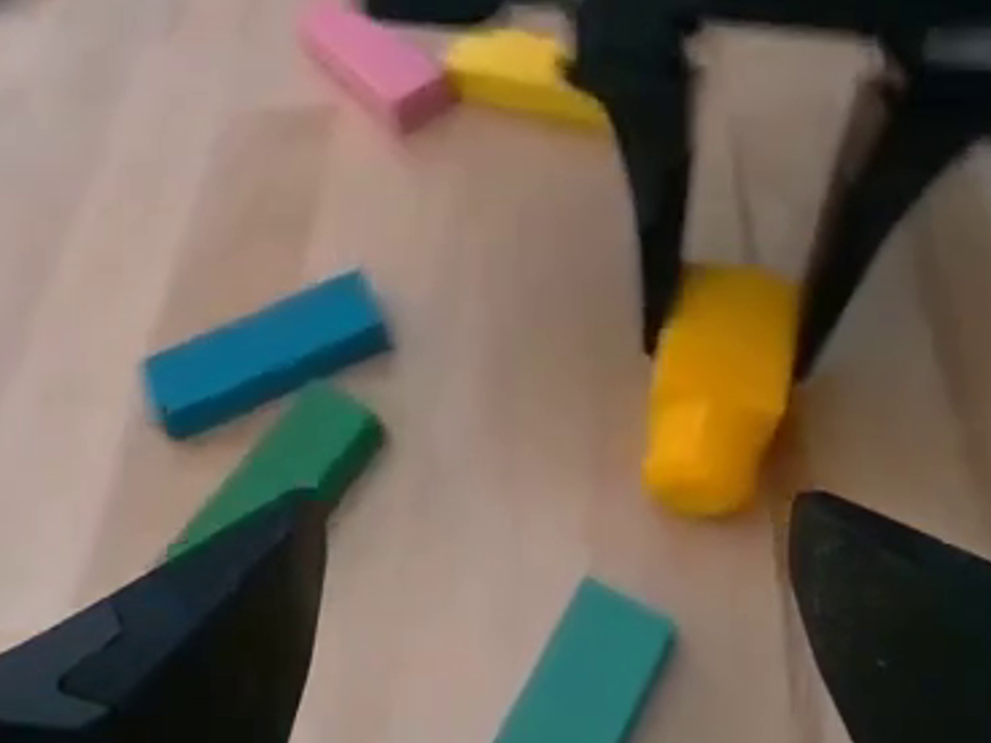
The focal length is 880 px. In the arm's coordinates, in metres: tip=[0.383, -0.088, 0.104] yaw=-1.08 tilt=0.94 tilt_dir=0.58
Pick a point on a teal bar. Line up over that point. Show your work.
Teal bar: pixel (550, 722)
Where the gripper would land: (578, 725)
Offset right in the picture ≈ -0.005 m
Offset up in the picture ≈ 0.001 m
Picture right, in the arm's axes = (cos(yaw), sin(yaw)) = (cos(-1.08), sin(-1.08)) = (0.471, -0.882)
Picture up, in the arm's axes = (-sin(yaw), cos(yaw)) = (0.882, 0.471)
Move = offset right · picture right + offset up · picture up = -0.005 · (0.471, -0.882) + 0.001 · (0.882, 0.471) = (-0.001, 0.005) m
Goal = tip + move = (0.383, -0.088) + (-0.001, 0.005) = (0.382, -0.083) m
Length of the move = √((-0.001)² + 0.005²) = 0.005 m
Lined up already (within 0.02 m)? 0.005 < 0.02, so yes
